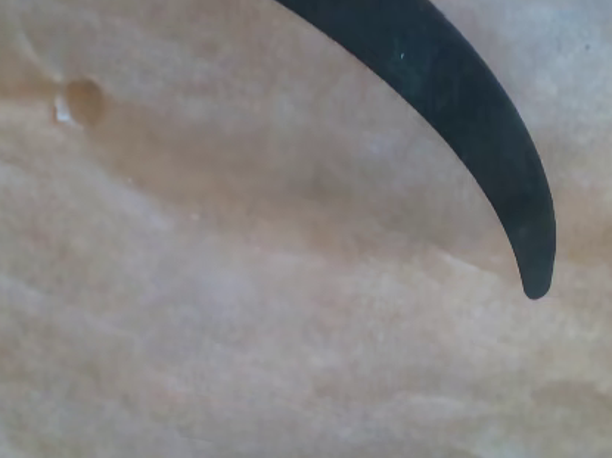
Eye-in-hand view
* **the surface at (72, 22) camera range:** 22 cm
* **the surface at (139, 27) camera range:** 22 cm
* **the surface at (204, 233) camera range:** 26 cm
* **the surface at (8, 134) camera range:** 24 cm
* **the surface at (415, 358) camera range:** 30 cm
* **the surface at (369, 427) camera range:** 31 cm
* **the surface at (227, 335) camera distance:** 28 cm
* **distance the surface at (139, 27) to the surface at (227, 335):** 10 cm
